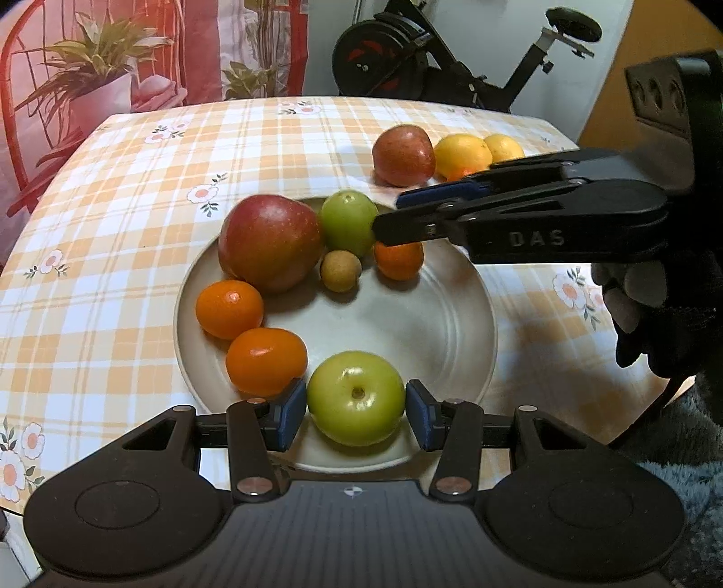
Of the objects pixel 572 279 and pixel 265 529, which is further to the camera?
pixel 572 279

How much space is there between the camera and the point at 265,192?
29.4 cm

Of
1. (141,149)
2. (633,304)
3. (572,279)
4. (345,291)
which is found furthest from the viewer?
(141,149)

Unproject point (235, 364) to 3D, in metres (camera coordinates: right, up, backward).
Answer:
(-0.058, -0.028, -0.158)

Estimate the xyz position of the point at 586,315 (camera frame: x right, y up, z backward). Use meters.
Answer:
(0.209, -0.007, -0.252)

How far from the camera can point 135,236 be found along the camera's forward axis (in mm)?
246

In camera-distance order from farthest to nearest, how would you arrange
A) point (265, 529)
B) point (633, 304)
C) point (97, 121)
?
point (97, 121), point (633, 304), point (265, 529)

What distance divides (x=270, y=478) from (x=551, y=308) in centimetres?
26.4

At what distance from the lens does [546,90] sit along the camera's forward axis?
3.429 feet

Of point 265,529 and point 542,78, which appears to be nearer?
point 265,529

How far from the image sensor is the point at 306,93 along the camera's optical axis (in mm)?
1370

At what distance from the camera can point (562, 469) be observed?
58 millimetres

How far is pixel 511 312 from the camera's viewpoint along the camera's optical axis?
0.24m

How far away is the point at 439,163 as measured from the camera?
32.1 cm

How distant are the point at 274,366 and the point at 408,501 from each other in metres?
0.12

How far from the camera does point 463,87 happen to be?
3.354 ft

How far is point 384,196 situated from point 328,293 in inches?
5.25

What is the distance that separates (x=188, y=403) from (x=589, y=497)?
19.4cm

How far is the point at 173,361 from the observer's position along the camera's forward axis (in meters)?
0.19

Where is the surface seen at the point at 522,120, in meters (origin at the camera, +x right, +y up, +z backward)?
(0.334, 0.369, -0.535)

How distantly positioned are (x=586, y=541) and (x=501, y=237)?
10.2cm

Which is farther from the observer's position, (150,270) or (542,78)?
(542,78)

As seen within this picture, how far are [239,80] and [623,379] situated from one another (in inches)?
38.22
